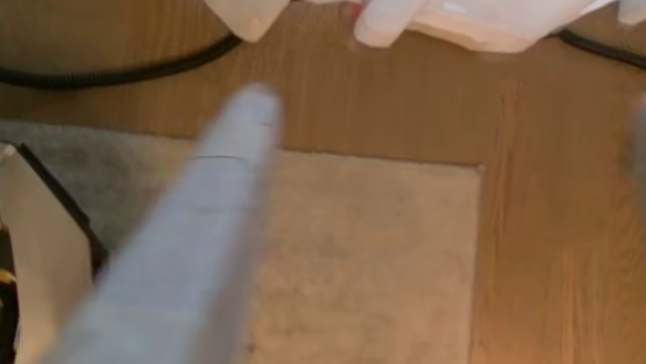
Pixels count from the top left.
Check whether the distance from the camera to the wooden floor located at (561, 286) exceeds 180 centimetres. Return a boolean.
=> false
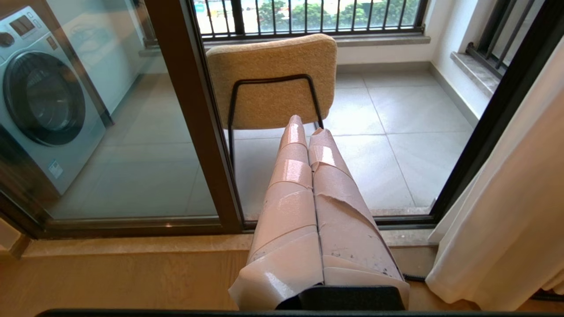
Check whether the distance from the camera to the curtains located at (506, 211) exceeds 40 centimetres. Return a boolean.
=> true
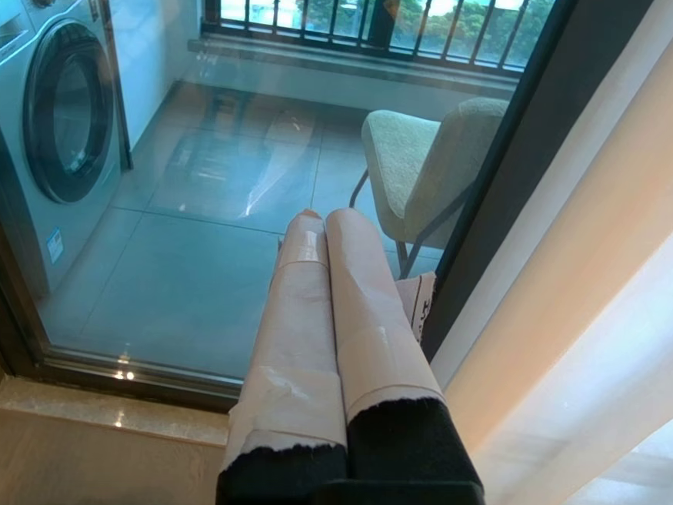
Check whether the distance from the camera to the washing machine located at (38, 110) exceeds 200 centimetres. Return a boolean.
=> false
